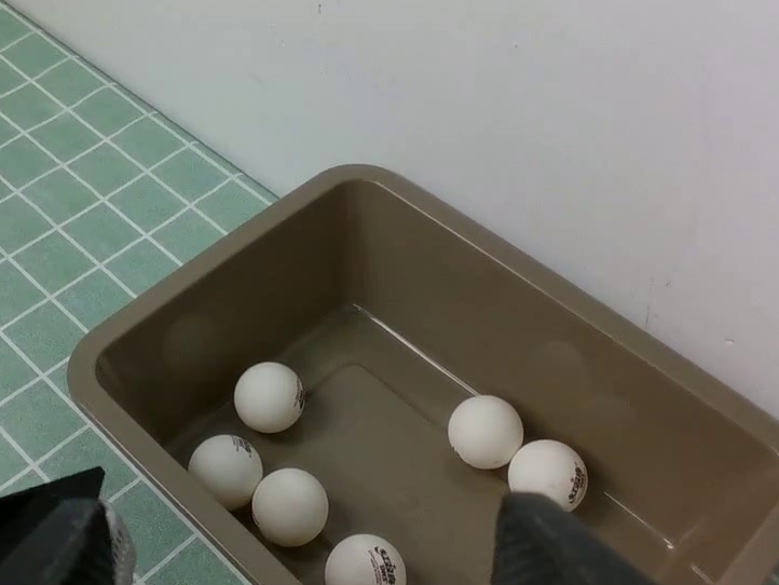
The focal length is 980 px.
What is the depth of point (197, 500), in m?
0.447
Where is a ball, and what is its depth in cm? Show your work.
Location: (290, 495)
Opposite edges: (273, 473), (307, 542)
Apparent span = √((307 − 273)² + (542 − 473)²) = 77 px
True span ≈ 4.0 cm
Distance = focal length × true span ÷ apparent span = 980 × 4.0 ÷ 77 = 50.9 cm
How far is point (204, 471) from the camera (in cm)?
53.4
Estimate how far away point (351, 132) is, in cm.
58.9
